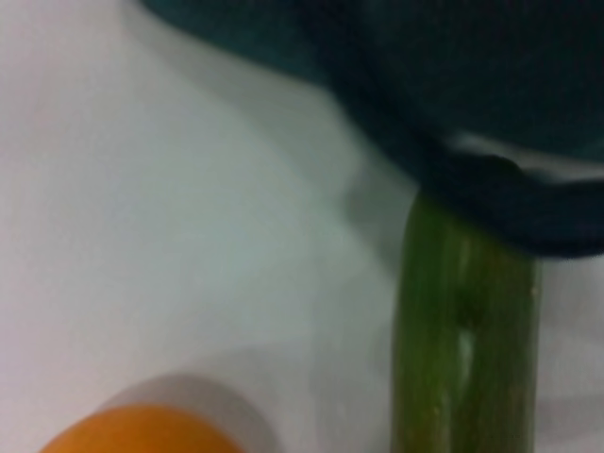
Query: how far is it the spot at pixel x=318, y=142 to the spot at pixel x=326, y=104
[cm]
Result: 1.7
Query: How far away does the spot at pixel x=326, y=104 sit from the point where this was shot in cm?
Result: 24.0
Query: Distance of the spot at pixel x=45, y=224 relative to the spot at pixel x=334, y=174 in cm?
Result: 12.0
Query: Could you estimate how far the spot at pixel x=361, y=362 is from the camera in cm?
Result: 22.9
